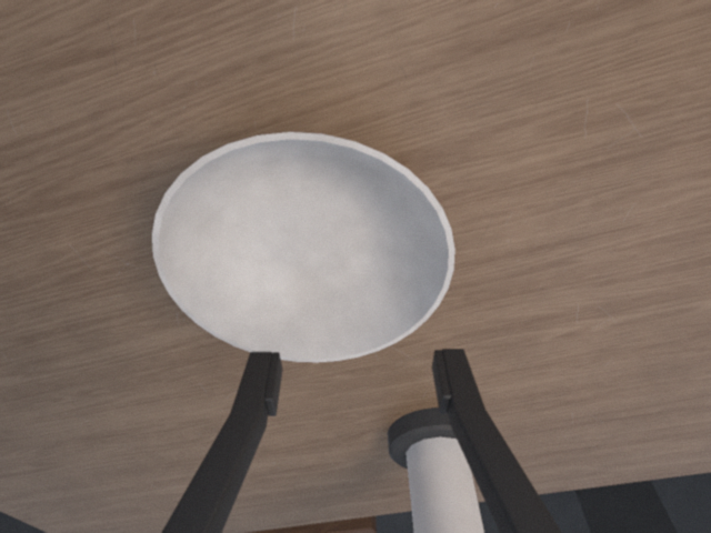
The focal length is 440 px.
* **the point at (637, 93) z distance from camera:** 8 inches
* **distance camera to the point at (632, 224):** 10 inches
* **the bowl @ (303, 247) depth (from camera):** 11 inches
